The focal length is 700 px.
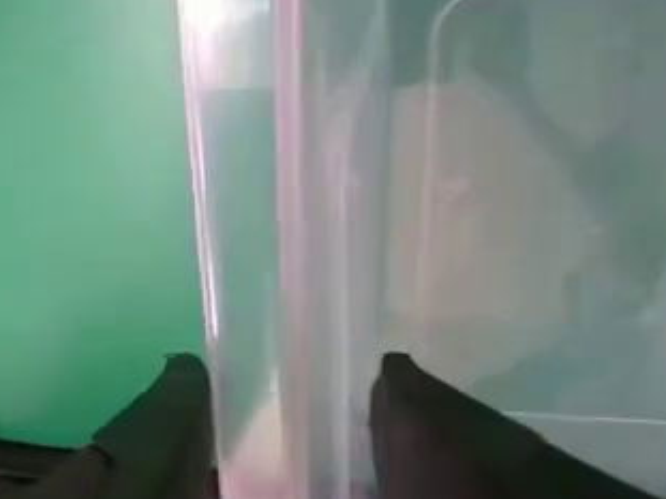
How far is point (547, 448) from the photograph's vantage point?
3.07 inches

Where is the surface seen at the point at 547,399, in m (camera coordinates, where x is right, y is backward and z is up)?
(0.082, -0.286, -0.059)

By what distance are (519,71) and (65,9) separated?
0.149 m

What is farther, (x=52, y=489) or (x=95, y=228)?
(x=95, y=228)

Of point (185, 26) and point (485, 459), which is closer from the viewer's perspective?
point (485, 459)

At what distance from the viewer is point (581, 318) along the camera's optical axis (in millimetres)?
269

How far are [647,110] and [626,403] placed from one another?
0.381 feet

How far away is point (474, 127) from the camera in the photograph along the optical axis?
0.237 meters

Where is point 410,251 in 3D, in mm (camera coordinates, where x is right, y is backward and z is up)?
(27, -258, -1)

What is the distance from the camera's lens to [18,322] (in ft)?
0.925

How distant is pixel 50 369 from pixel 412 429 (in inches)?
9.72

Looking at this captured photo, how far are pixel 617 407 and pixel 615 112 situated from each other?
0.119m

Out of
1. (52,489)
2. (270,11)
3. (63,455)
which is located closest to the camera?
(52,489)

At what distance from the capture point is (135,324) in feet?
0.918

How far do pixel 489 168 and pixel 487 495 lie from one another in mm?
185

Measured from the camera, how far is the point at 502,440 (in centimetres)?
7.9

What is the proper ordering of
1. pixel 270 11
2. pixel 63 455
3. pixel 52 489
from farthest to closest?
pixel 63 455 → pixel 270 11 → pixel 52 489

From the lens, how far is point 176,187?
0.251m

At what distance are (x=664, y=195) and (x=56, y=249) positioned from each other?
21.9 centimetres

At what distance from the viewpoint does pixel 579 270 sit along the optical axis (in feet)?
0.853

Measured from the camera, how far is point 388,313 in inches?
10.62

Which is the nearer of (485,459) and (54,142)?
(485,459)

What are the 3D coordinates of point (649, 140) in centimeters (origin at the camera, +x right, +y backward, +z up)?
(9.9, -23.8, 3.4)
